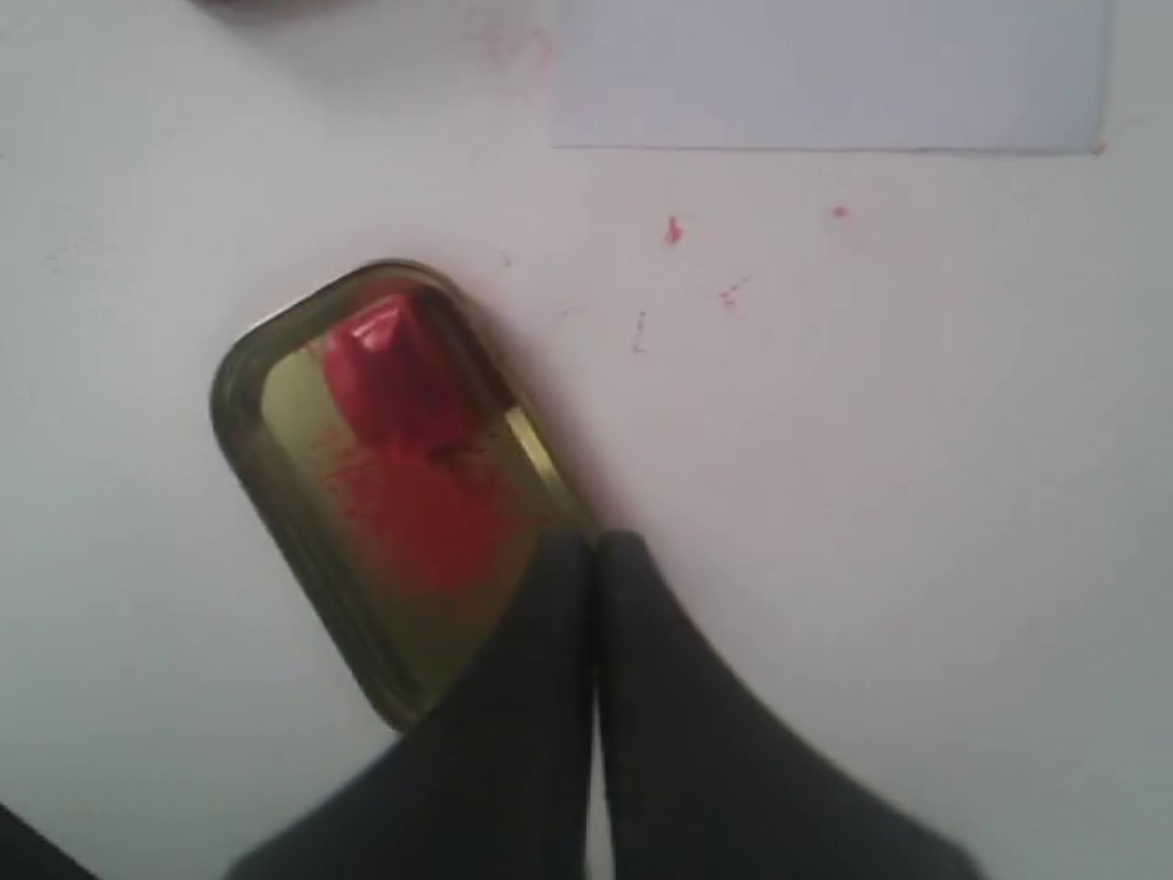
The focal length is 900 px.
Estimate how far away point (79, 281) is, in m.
0.280
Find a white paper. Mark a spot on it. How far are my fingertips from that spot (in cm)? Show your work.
Where the fingertips would meet: pixel (580, 640), depth ≈ 12.0 cm
White paper: pixel (809, 74), depth ≈ 25.1 cm
Forward = object depth − fingertip depth = 25.1 − 12.0 = 13.1 cm
Right of the fingertips ≈ 6.3 cm
Down from the fingertips ≈ -12.2 cm
Distance = √(forward² + right² + down²) = √(13.1² + 6.3² + (-12.2)²) = 19.0 cm
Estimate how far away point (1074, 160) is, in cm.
24.4
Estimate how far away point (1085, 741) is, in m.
0.250
